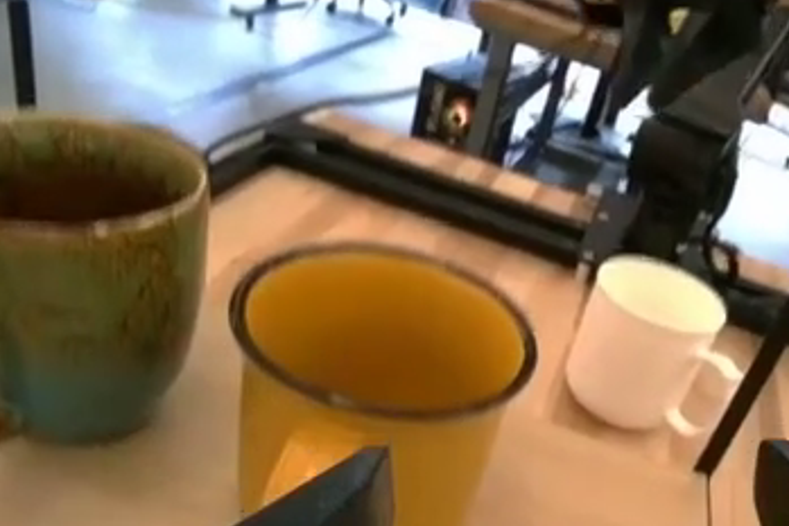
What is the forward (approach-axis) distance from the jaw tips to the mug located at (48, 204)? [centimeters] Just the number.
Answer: 20.6
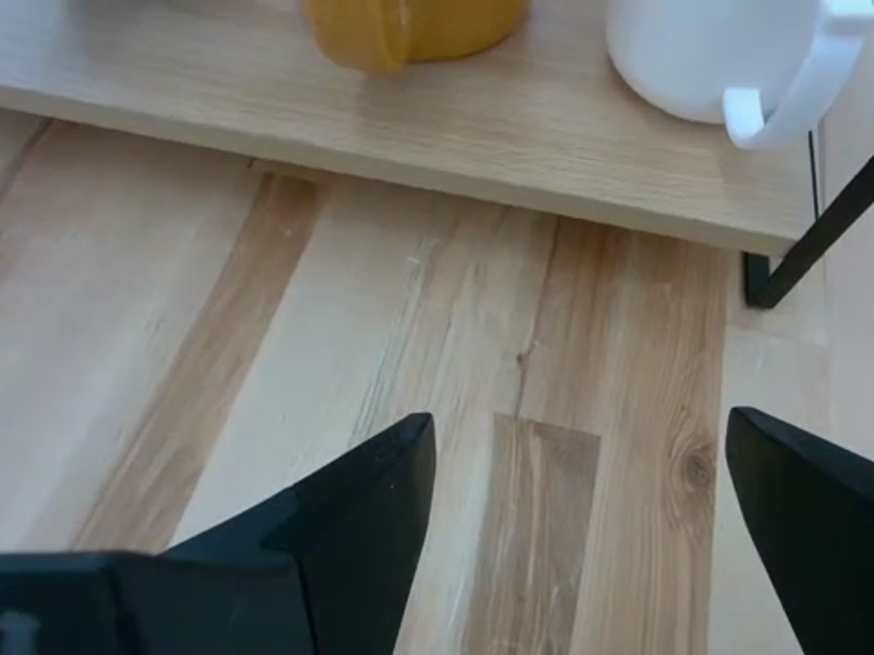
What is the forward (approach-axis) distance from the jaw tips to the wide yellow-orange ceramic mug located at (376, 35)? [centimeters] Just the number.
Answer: 10.4
